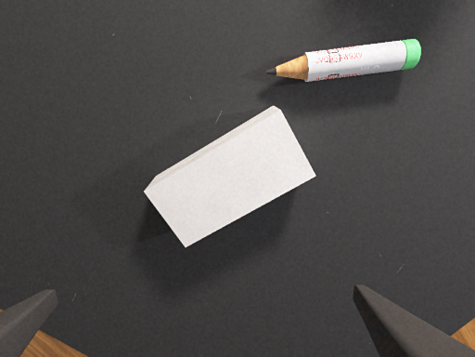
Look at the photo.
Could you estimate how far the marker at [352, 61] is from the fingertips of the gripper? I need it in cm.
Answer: 17.2 centimetres.
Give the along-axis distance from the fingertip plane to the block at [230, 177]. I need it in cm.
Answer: 11.0 centimetres.
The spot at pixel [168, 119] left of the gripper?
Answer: Yes.
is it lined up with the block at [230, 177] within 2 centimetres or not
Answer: Yes.
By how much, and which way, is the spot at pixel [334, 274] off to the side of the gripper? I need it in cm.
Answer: Right 9.7 centimetres.
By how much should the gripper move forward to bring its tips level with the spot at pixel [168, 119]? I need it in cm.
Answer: 14.3 centimetres.
